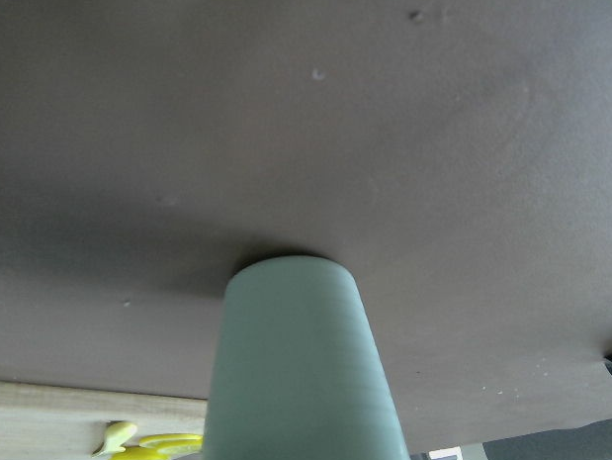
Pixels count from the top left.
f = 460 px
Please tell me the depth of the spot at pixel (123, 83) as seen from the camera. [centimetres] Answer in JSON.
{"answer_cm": 11.0}
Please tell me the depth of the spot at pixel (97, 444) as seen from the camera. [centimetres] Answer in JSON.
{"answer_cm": 42.5}
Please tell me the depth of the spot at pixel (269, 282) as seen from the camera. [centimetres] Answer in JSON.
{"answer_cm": 17.5}
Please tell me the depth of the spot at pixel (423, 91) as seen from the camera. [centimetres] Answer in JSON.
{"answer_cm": 11.9}
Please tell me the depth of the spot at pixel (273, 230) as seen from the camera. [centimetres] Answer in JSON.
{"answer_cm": 17.0}
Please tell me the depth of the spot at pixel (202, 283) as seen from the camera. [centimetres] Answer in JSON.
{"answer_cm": 20.2}
